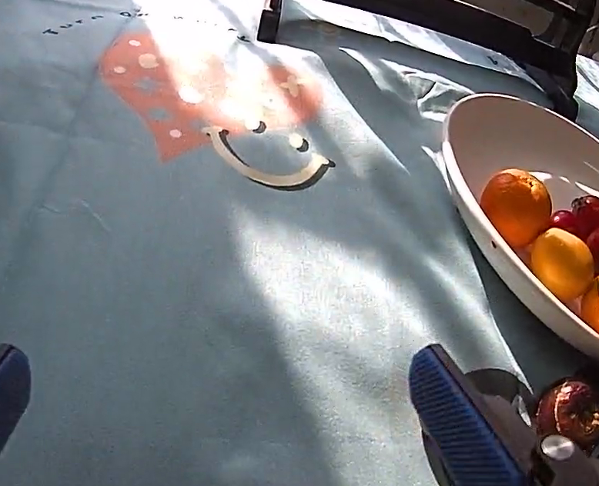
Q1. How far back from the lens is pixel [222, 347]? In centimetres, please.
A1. The camera is separated from pixel [222, 347] by 19.1 centimetres.

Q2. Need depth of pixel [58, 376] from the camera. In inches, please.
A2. In this image, the depth of pixel [58, 376] is roughly 6.3 inches.

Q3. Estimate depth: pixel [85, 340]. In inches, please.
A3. From the lens, pixel [85, 340] is about 6.8 inches away.

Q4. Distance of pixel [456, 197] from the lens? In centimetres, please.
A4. Pixel [456, 197] is at a depth of 26.6 centimetres.

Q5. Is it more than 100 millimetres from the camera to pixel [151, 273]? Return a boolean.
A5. true

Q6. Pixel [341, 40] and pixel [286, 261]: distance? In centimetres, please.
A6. The straight-line distance between pixel [341, 40] and pixel [286, 261] is 27.6 centimetres.

